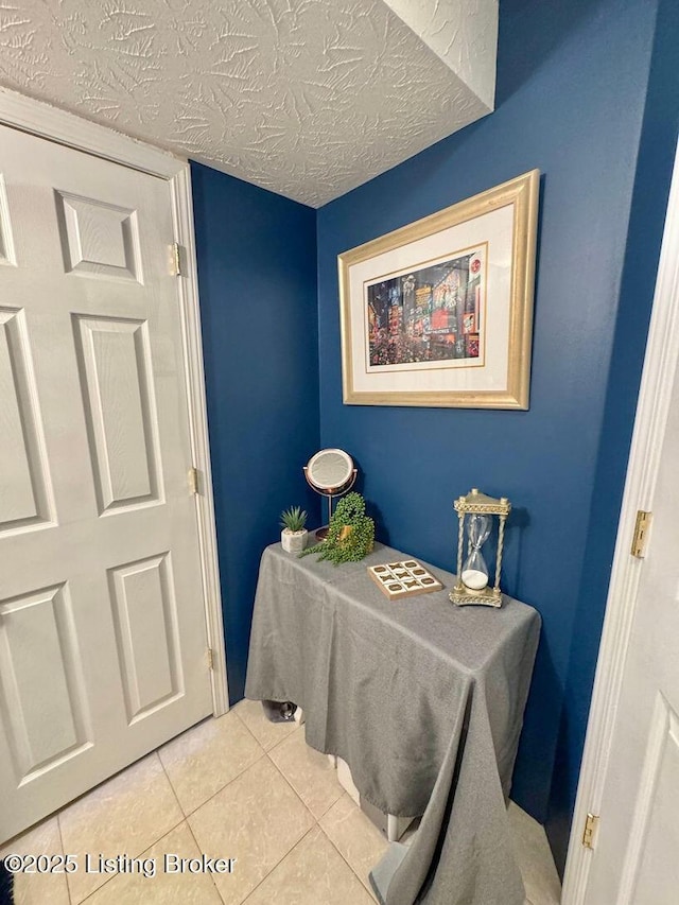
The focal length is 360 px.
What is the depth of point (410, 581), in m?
1.220
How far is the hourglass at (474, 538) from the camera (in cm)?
109.5
